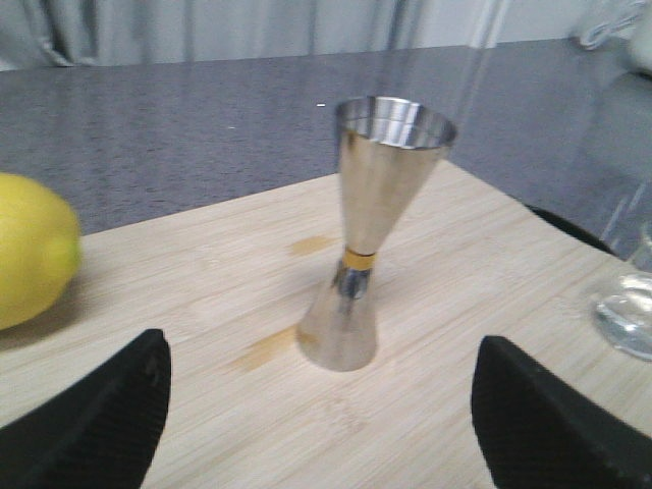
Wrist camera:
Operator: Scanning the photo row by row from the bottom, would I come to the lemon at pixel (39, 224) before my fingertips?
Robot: no
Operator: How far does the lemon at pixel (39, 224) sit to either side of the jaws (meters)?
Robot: 0.11 left
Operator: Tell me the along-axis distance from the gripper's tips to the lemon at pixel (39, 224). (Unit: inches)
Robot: 4
